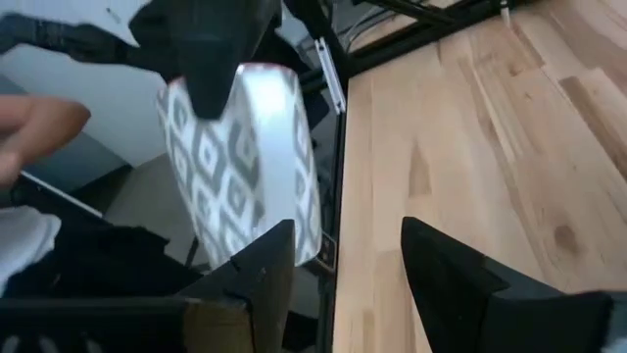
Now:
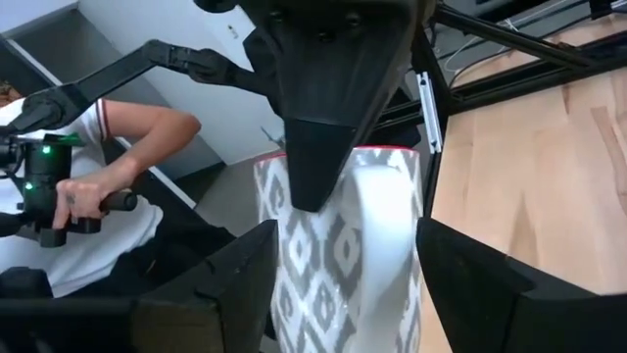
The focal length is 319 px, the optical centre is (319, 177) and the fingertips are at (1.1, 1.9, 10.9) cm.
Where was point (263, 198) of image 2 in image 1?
[168, 123]
